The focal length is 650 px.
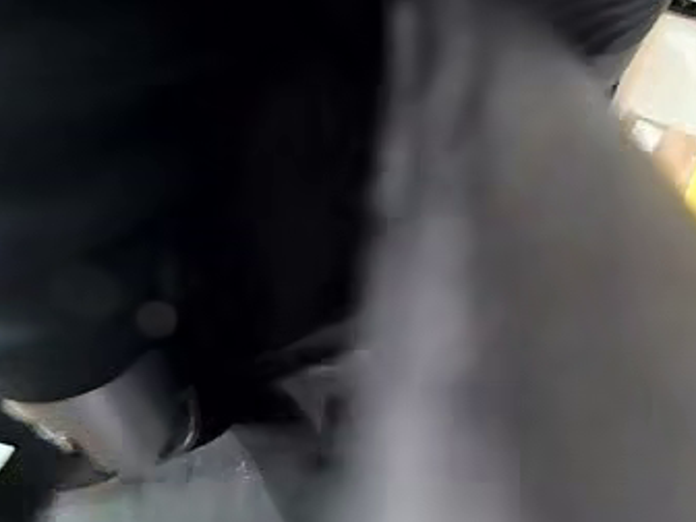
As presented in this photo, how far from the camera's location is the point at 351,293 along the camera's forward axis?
0.08 metres

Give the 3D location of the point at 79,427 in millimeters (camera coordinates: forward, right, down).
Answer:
(88, -37, 23)

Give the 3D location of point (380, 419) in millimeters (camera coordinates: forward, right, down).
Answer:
(65, 3, 16)

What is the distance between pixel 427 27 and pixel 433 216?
0.067ft

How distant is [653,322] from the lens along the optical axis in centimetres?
6.2

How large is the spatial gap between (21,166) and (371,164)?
0.03 meters

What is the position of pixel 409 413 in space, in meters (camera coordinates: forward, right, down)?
(0.061, 0.006, 0.015)

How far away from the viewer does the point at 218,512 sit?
10.3 cm

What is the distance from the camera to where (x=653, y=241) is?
64mm

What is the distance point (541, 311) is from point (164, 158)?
0.04 m

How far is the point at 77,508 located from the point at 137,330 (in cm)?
5.3

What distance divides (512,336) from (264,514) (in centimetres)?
5.8

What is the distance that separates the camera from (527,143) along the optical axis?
0.06m

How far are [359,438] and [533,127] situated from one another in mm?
39

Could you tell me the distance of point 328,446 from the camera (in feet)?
0.30

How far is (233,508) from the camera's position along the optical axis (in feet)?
0.33

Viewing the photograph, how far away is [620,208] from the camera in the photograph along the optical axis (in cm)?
6.4

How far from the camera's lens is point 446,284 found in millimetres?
61
